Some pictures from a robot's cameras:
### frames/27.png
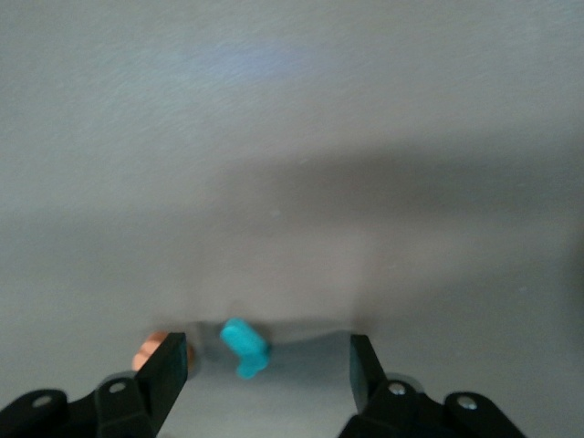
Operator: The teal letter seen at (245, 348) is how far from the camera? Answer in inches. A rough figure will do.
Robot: 6 inches.
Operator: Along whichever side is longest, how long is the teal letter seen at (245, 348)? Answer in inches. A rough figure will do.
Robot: 1 inch.
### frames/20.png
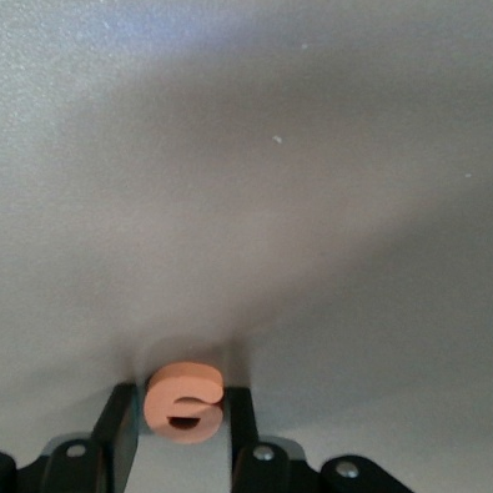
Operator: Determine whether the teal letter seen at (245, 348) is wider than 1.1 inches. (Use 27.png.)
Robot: No.
